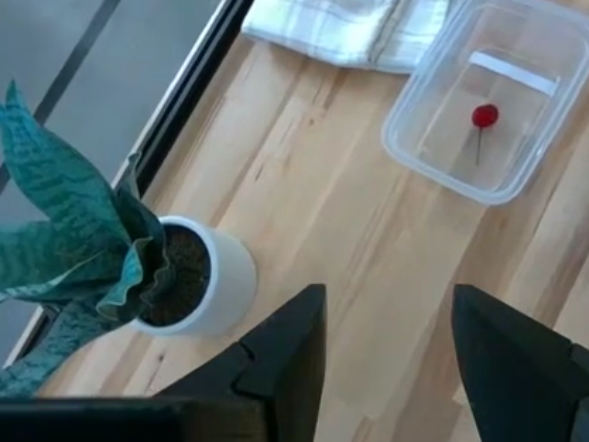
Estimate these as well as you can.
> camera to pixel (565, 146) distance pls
36.6 cm from the camera.
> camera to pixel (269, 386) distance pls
6.1 cm from the camera.
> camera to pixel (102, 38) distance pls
180.8 cm from the camera.
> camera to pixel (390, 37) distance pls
43.1 cm from the camera.
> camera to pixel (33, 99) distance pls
186.1 cm from the camera.
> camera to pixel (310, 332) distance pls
8.0 cm from the camera.
